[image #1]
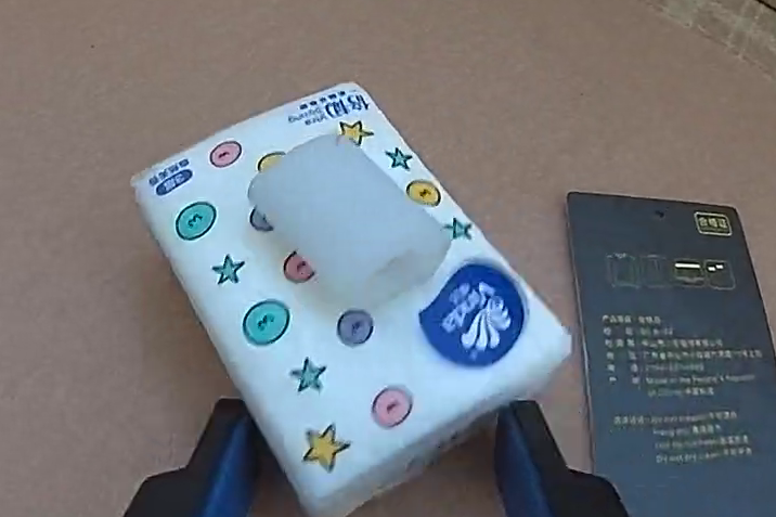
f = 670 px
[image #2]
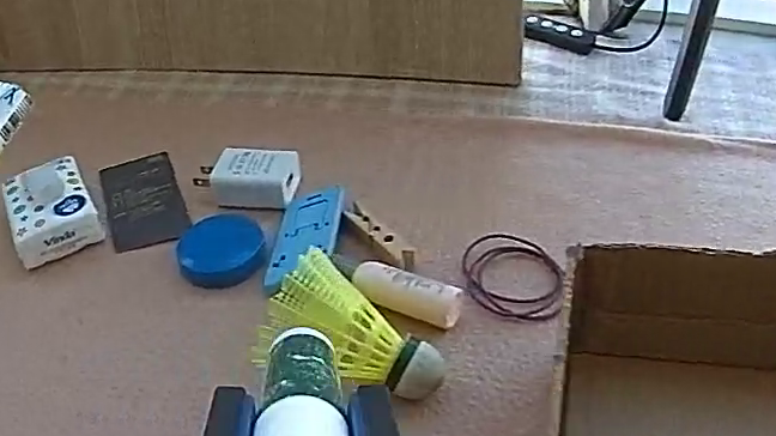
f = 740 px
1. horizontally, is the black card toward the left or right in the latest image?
left
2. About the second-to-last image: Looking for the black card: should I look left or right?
right
